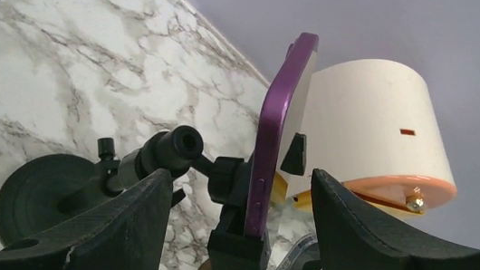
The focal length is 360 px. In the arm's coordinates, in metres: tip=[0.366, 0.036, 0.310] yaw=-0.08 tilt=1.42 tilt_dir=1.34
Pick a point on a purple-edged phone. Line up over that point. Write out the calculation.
Purple-edged phone: at (277, 137)
Going straight down, the gripper lands at: (241, 177)
Offset right in the picture ≈ -0.020 m (measured in the arm's xy plane; from this camera angle, the point appears right of the landing spot)
Offset up in the picture ≈ -0.003 m
Picture right, in the arm's axes = (cos(yaw), sin(yaw)) = (cos(-0.08), sin(-0.08)) = (0.997, -0.080)
Picture up, in the arm's axes = (-sin(yaw), cos(yaw)) = (0.080, 0.997)
Move = offset right * picture right + offset up * picture up = -0.020 * (0.997, -0.080) + (-0.003) * (0.080, 0.997) = (-0.020, -0.001) m
New position = tip + move = (0.366, 0.036) + (-0.020, -0.001) = (0.346, 0.035) m
Length of the move = sqrt((-0.020)^2 + (-0.001)^2) = 0.02002 m
Already lined up (within 0.02 m)? 0.02002 >= 0.02, so no
